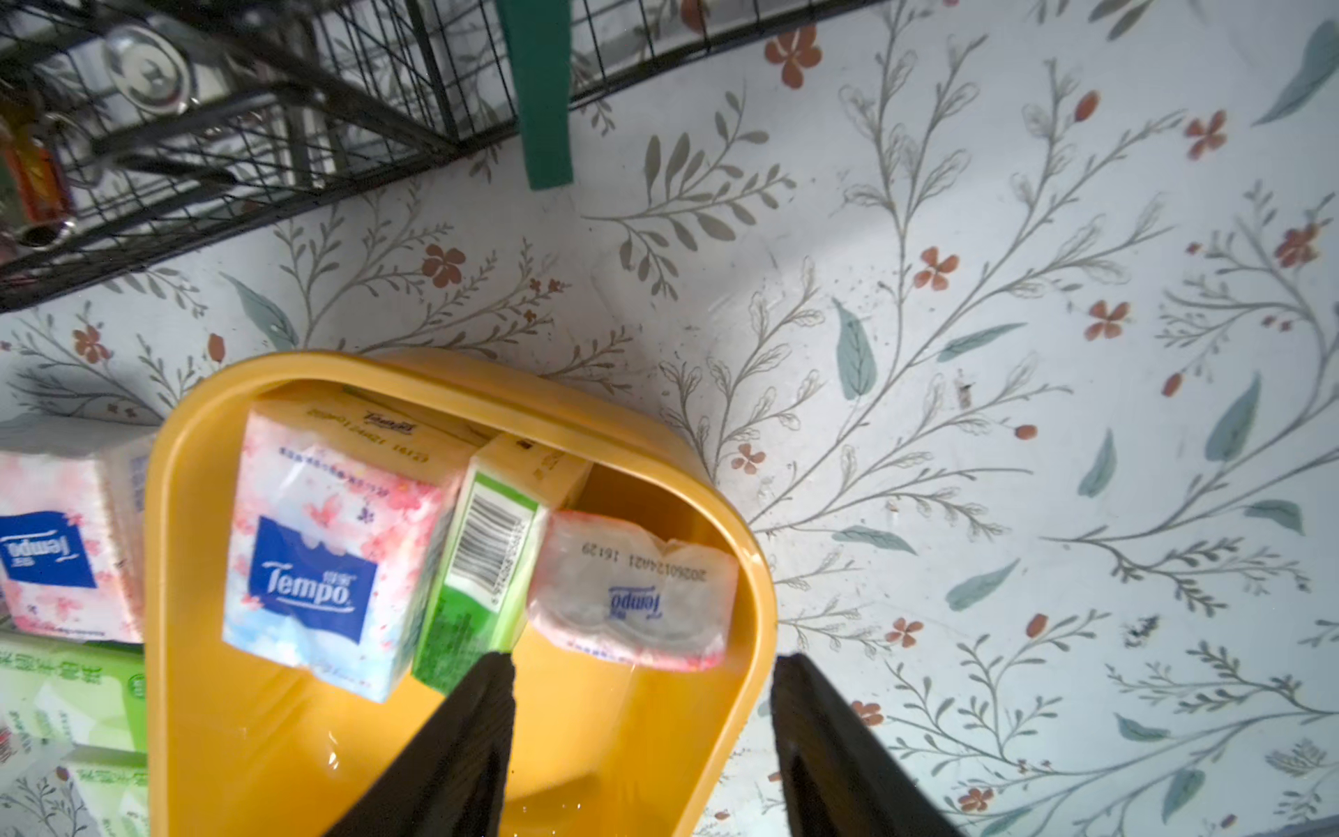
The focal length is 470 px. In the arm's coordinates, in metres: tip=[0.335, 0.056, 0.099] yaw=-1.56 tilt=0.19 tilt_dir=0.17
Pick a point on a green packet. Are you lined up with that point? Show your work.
Green packet: at (523, 478)
Going straight down, the gripper lands at: (655, 579)
Offset right in the picture ≈ -0.038 m
Offset up in the picture ≈ 0.020 m
Picture right, in the arm's axes = (cos(yaw), sin(yaw)) = (cos(-1.56), sin(-1.56)) = (0.011, -1.000)
Picture up, in the arm's axes = (-sin(yaw), cos(yaw)) = (1.000, 0.011)
Move = offset right × picture right + offset up × picture up = -0.038 × (0.011, -1.000) + 0.020 × (1.000, 0.011) = (0.020, 0.038) m
Goal = tip + move = (0.335, 0.056) + (0.020, 0.038) = (0.355, 0.094) m
Length of the move = √(0.020² + 0.038²) = 0.043 m
Lined up (within 0.02 m)? 0.043 ≥ 0.02, so no
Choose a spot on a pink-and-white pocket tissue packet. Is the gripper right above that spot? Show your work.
Pink-and-white pocket tissue packet: at (95, 495)
Going straight down, the gripper lands at: (655, 579)
Offset right in the picture ≈ -0.200 m
Offset up in the picture ≈ 0.000 m
Picture right, in the arm's axes = (cos(yaw), sin(yaw)) = (cos(-1.56), sin(-1.56)) = (0.011, -1.000)
Picture up, in the arm's axes = (-sin(yaw), cos(yaw)) = (1.000, 0.011)
Move = offset right × picture right + offset up × picture up = -0.200 × (0.011, -1.000) + 0.000 × (1.000, 0.011) = (-0.002, 0.200) m
Goal = tip + move = (0.335, 0.056) + (-0.002, 0.200) = (0.333, 0.256) m
Length of the move = √((-0.002)² + 0.200²) = 0.200 m
Lined up (within 0.02 m)? 0.200 ≥ 0.02, so no
